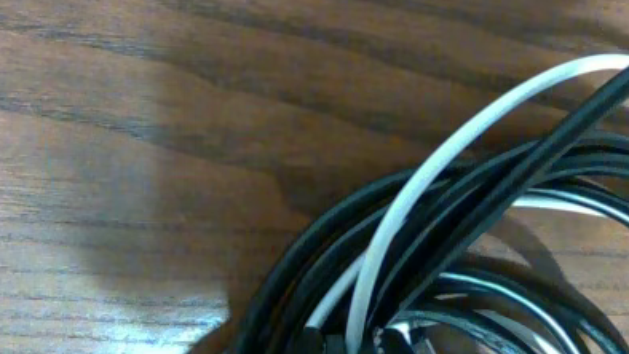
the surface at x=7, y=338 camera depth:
11 cm
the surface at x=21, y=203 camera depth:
10 cm
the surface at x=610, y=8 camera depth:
10 cm
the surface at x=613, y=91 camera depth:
9 cm
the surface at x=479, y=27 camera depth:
10 cm
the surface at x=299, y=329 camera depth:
10 cm
